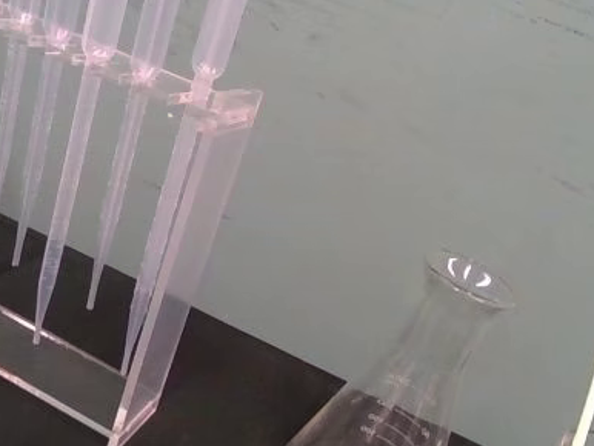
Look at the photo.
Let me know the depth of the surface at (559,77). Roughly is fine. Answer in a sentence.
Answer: In camera coordinates, the surface at (559,77) has a depth of 23 in.
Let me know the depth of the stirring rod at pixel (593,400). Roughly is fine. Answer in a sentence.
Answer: In camera coordinates, the stirring rod at pixel (593,400) has a depth of 12 in.
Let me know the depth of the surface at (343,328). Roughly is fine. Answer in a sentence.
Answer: In camera coordinates, the surface at (343,328) has a depth of 28 in.
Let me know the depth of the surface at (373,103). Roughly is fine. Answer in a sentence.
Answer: In camera coordinates, the surface at (373,103) has a depth of 25 in.
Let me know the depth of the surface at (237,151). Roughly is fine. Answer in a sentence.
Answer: In camera coordinates, the surface at (237,151) has a depth of 11 in.
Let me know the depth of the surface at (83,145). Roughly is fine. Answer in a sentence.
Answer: In camera coordinates, the surface at (83,145) has a depth of 11 in.
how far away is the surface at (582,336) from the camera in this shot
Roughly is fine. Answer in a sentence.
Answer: The z-distance from the camera to the surface at (582,336) is 25 in.
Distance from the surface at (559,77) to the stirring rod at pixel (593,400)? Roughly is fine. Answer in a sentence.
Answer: In the real scene, the stirring rod at pixel (593,400) and the surface at (559,77) are separated by 15 in, point to point.
